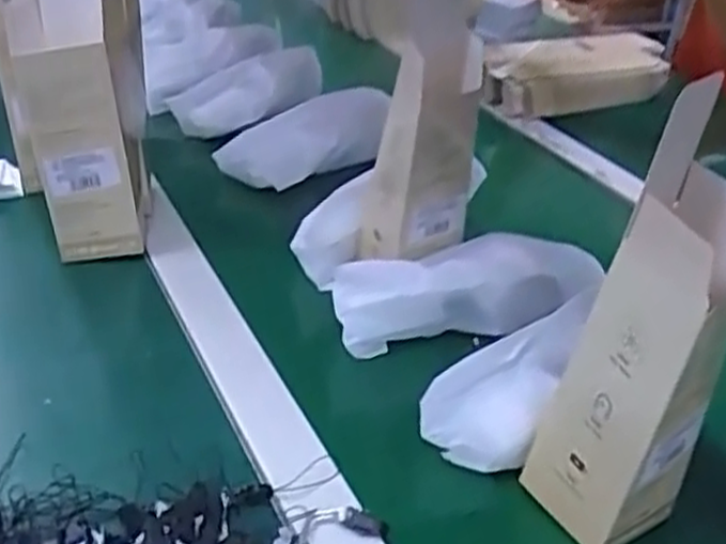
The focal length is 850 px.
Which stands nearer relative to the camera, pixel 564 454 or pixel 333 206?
pixel 564 454

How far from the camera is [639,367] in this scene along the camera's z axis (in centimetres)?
40.7

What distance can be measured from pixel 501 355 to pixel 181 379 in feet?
0.664

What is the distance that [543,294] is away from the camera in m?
0.638

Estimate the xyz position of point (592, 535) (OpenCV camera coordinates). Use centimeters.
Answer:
(12.0, 13.8, 45.3)

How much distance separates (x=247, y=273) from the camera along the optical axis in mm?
724

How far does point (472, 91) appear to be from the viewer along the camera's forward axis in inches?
24.38

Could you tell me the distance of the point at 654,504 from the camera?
18.31 inches

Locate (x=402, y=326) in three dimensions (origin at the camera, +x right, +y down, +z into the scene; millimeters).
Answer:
(27, 38, 593)

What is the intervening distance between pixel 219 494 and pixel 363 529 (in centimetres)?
7.9

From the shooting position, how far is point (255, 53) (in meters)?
1.074

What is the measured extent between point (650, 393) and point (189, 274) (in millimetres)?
425

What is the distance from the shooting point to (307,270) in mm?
672

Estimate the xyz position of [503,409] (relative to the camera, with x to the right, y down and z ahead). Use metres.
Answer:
(0.086, 0.085, 0.530)

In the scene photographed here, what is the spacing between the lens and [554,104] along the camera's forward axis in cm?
106.9

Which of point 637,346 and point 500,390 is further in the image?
point 500,390

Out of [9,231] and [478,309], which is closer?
[478,309]

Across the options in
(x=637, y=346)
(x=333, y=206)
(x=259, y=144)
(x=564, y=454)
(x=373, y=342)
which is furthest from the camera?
(x=259, y=144)

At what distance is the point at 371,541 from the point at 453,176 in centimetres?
28.3

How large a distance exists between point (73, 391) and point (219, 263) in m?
0.212

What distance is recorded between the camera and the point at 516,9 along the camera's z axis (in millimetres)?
1434

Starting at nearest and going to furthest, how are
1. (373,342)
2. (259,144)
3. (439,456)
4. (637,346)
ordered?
1. (637,346)
2. (439,456)
3. (373,342)
4. (259,144)

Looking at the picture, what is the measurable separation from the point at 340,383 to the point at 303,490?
0.184 meters
